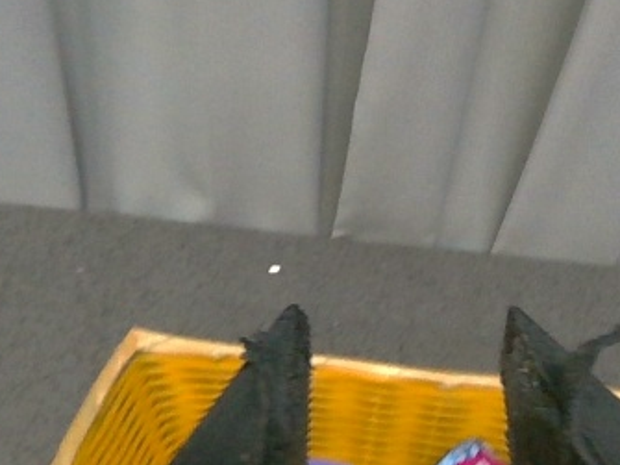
At what distance from the camera does pixel [367, 71] appear? Report lengths in cm. ~47.8 cm.
Which of the two, pixel [297, 76] or pixel [69, 226], is further from the camera? Pixel [69, 226].
Could you tell me how far apart pixel [23, 197] and pixel [69, 226] really are? Report lengths in cm. ~4.9 cm.
From this vantage point, how far off is pixel [23, 197]? Report lengths in cm. ~58.3 cm.
Out of pixel [574, 225] and pixel [136, 449], which one is the farther away? Pixel [574, 225].
